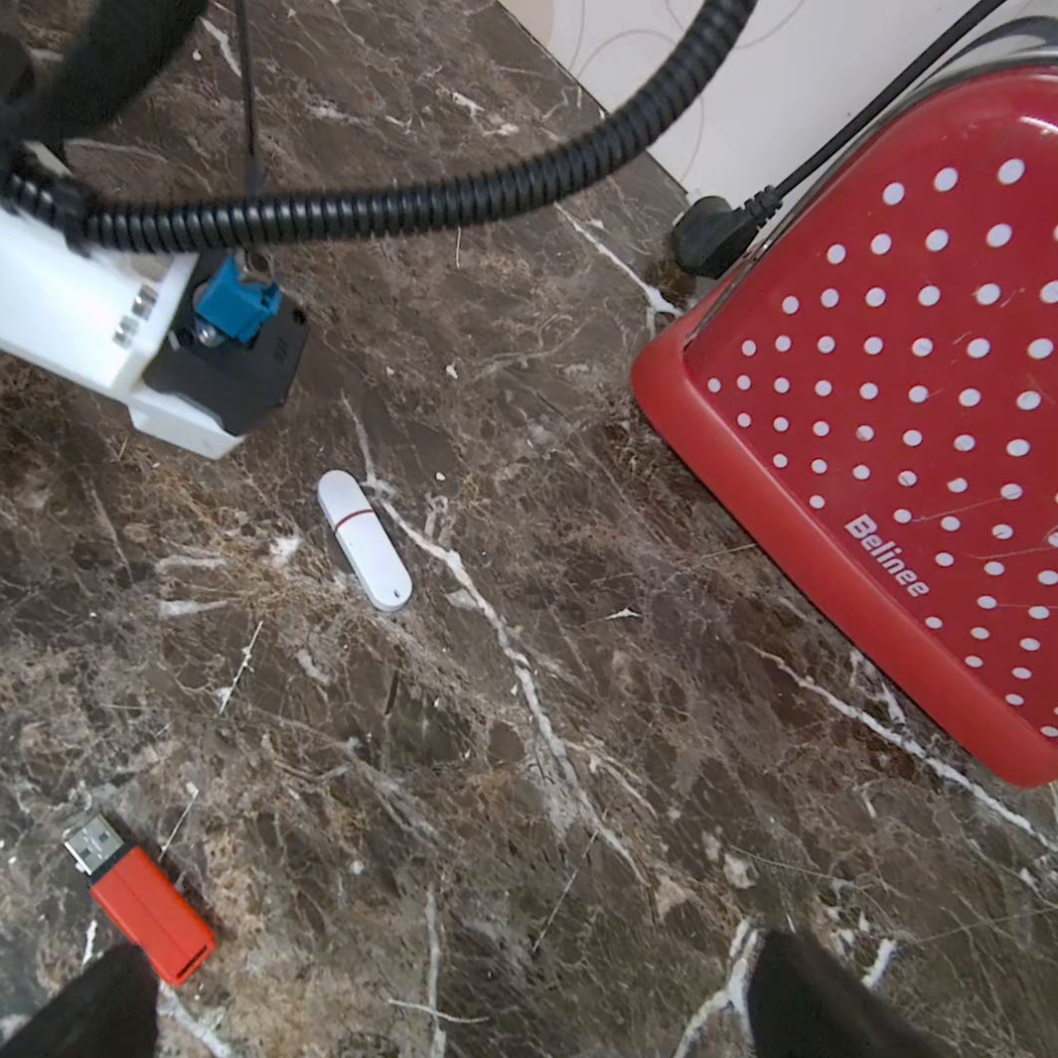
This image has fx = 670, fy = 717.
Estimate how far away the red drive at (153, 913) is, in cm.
19.9
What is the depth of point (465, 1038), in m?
0.22
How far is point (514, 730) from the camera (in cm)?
26.8
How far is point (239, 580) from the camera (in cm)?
25.5
